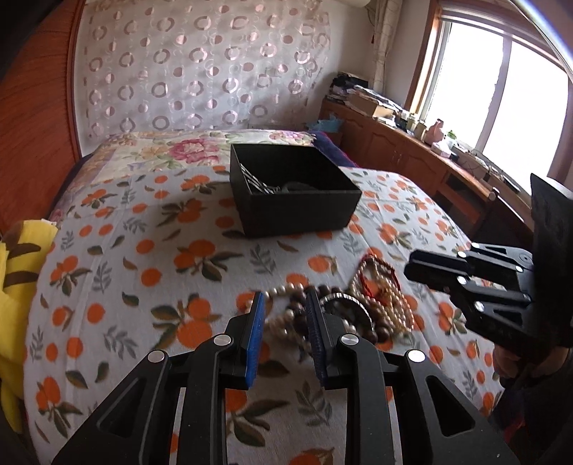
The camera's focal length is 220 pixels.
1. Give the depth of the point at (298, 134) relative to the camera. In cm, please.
It's about 136.4 centimeters away.
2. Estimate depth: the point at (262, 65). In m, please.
1.490 meters or so.
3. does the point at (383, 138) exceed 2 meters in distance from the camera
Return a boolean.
false
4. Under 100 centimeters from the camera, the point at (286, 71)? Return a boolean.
false
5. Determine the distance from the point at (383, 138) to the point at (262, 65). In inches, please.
Approximately 48.7 inches.
